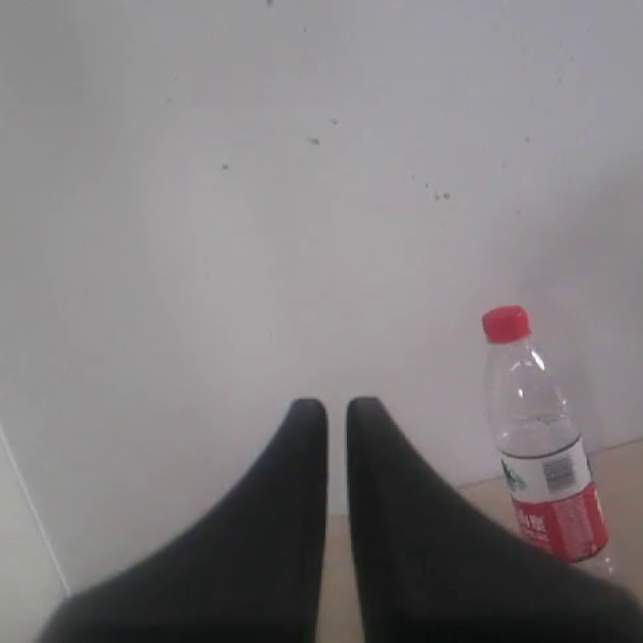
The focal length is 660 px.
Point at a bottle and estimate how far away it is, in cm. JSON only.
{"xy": [537, 441], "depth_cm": 48.7}
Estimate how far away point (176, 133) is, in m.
0.667
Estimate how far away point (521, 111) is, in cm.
66.4
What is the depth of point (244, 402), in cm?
71.6
